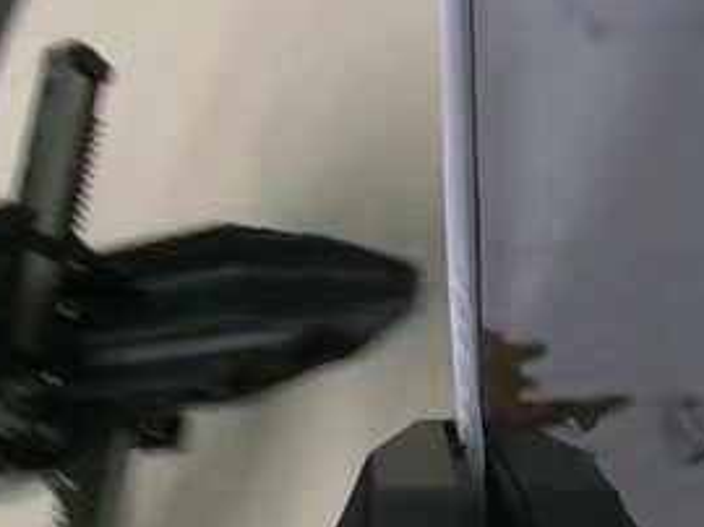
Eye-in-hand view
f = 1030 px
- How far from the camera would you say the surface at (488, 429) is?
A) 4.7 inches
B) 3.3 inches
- B
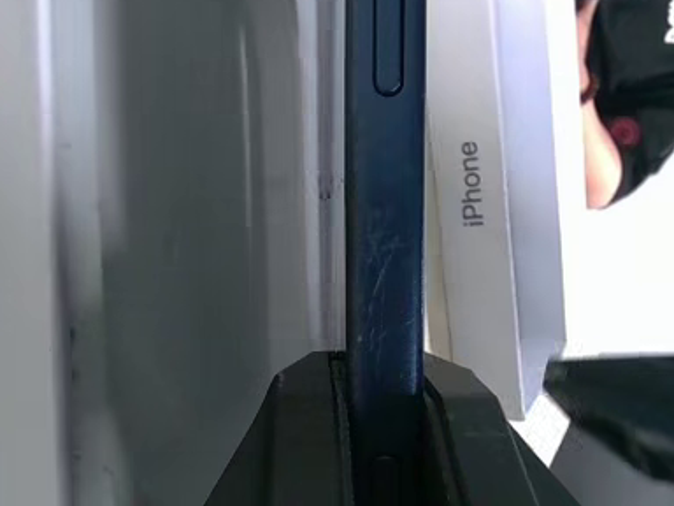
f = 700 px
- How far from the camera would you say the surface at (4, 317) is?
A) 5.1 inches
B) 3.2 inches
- B
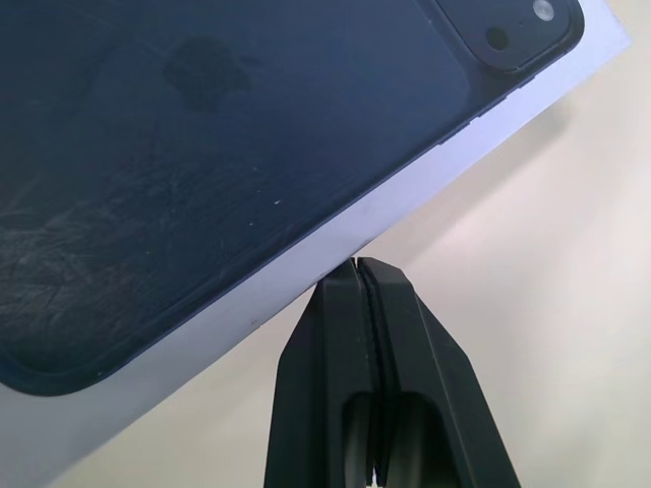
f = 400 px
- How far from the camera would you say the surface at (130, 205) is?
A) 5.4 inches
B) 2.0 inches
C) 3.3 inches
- C
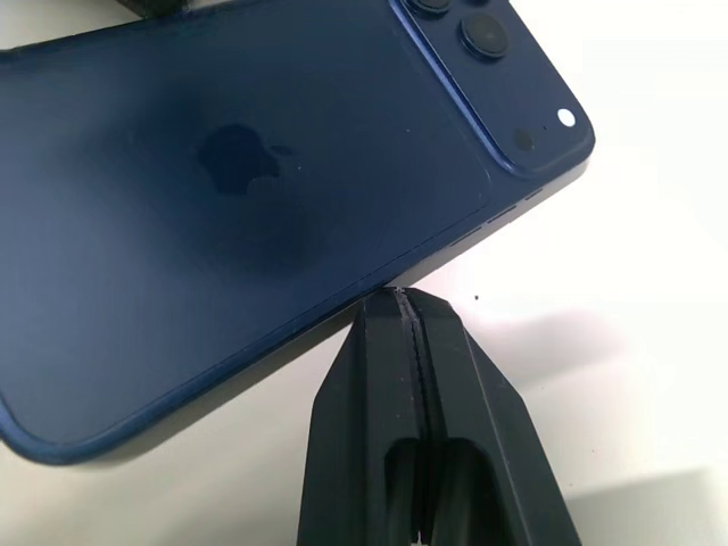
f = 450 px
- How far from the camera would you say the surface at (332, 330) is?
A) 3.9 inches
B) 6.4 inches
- A
